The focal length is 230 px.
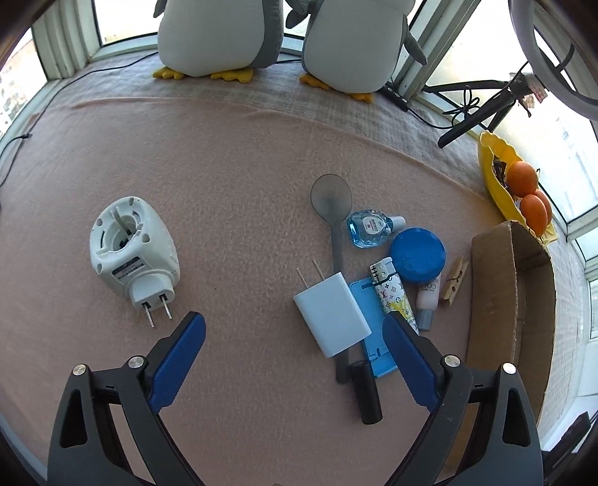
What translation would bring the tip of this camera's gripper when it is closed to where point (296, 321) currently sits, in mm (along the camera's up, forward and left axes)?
(-16, 24, -1)

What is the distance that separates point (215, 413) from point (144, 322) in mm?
81

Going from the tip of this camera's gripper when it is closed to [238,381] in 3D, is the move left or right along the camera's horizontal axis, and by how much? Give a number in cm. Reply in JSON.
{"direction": "left", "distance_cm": 3.8}

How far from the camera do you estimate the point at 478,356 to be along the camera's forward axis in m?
0.147

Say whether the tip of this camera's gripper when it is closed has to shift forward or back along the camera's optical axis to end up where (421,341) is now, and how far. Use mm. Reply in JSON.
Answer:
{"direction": "back", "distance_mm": 52}

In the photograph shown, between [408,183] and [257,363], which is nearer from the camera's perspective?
[257,363]

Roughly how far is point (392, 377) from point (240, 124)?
0.269m

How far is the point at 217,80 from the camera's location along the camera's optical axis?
0.227 m

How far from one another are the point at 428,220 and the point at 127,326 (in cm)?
28.4

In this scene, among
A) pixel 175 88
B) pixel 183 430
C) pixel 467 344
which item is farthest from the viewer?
pixel 175 88

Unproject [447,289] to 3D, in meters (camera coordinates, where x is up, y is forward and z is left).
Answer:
(-0.037, 0.176, -0.141)

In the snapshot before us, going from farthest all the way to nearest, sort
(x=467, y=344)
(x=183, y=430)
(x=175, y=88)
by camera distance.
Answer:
1. (x=175, y=88)
2. (x=467, y=344)
3. (x=183, y=430)

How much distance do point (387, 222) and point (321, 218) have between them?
5.6 centimetres

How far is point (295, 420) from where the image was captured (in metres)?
0.130

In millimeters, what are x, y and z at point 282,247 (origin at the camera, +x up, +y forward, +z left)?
(1, 170, 9)

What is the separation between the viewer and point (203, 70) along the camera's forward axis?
8.30 inches

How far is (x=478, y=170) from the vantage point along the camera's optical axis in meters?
0.275

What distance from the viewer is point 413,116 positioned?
0.277 meters

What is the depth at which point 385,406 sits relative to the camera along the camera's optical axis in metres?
0.142

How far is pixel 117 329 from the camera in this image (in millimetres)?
125

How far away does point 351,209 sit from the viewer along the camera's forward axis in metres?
0.191

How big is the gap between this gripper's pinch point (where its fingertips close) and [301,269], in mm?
41

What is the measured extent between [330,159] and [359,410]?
220 millimetres

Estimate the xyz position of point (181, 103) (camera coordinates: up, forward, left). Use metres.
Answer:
(0.167, 0.203, 0.131)

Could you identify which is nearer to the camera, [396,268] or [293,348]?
[293,348]

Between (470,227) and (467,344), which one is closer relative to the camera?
(467,344)

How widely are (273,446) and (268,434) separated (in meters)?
0.011
